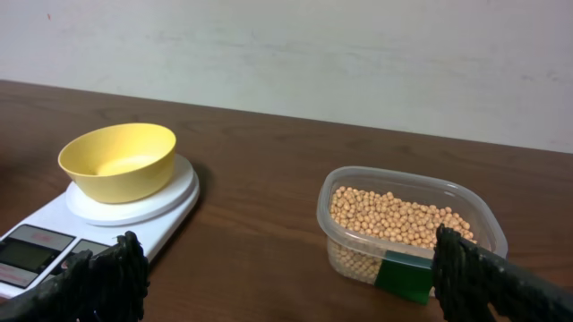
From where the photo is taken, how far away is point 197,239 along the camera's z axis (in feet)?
1.049

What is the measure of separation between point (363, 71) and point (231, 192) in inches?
13.53

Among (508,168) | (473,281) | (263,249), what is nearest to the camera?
(473,281)

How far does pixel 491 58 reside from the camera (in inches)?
19.34

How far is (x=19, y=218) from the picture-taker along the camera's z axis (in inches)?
13.25

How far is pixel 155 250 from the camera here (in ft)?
0.931

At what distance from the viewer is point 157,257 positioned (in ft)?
0.971

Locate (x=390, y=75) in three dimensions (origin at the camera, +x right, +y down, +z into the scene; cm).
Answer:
(19.9, -15.7, 54.0)

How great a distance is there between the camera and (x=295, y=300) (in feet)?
0.855

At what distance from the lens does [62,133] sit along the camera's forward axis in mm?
524

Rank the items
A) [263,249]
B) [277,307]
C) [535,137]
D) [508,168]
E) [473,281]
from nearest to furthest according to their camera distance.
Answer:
[473,281]
[277,307]
[263,249]
[508,168]
[535,137]

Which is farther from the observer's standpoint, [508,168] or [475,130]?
[475,130]

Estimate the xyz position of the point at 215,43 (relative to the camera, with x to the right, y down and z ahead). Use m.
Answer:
(-0.139, -0.235, 0.586)

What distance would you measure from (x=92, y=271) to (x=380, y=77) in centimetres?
55.9

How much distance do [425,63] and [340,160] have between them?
0.791ft

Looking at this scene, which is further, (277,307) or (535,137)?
(535,137)

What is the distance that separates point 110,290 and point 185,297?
0.213 m

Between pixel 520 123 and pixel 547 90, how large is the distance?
65mm

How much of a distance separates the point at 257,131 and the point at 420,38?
333 mm

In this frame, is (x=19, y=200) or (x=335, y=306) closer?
(x=335, y=306)

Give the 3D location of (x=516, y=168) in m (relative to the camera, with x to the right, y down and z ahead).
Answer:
(0.380, 0.015, 0.471)

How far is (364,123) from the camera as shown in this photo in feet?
1.956

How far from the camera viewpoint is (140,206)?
0.306 metres
